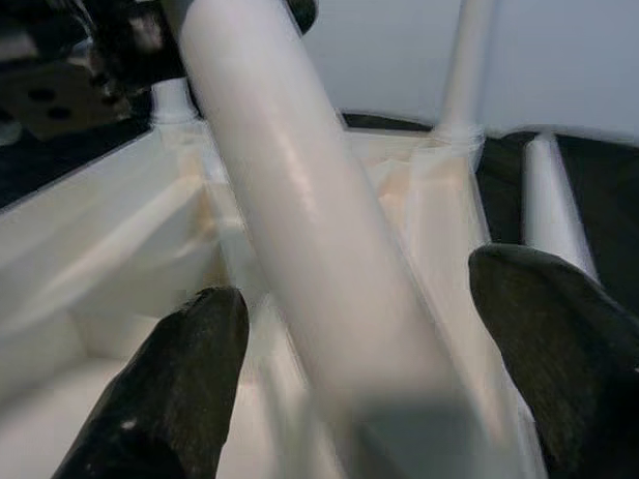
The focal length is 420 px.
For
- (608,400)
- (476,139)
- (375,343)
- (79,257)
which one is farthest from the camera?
(476,139)

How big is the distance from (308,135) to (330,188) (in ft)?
0.046

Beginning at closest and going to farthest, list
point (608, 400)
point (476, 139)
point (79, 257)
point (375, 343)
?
point (608, 400)
point (375, 343)
point (79, 257)
point (476, 139)

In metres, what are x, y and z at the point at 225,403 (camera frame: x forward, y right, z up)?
(0.085, -0.019, -0.033)

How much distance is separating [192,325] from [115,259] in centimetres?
24.2

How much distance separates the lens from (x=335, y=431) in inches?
3.63

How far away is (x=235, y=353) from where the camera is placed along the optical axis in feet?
0.309

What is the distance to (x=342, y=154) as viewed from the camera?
102 mm

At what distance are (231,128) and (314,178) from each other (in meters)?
0.024

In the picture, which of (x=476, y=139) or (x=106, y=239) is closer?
(x=106, y=239)

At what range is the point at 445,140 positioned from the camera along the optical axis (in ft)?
1.357

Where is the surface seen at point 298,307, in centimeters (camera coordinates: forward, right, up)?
(9.5, -0.5, -1.5)

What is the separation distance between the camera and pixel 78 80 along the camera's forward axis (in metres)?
0.107

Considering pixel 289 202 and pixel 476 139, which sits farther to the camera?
pixel 476 139

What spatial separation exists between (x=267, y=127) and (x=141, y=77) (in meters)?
0.052

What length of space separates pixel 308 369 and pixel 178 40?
0.089m

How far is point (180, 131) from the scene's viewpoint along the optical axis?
432 millimetres

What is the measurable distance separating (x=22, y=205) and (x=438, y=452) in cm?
32.3

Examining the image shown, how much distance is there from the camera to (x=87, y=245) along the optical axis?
295 millimetres

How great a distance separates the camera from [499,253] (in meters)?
0.094

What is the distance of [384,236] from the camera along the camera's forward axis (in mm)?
100

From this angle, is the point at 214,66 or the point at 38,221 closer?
the point at 214,66

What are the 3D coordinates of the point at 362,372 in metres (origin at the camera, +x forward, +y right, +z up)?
(0.089, 0.009, -0.028)
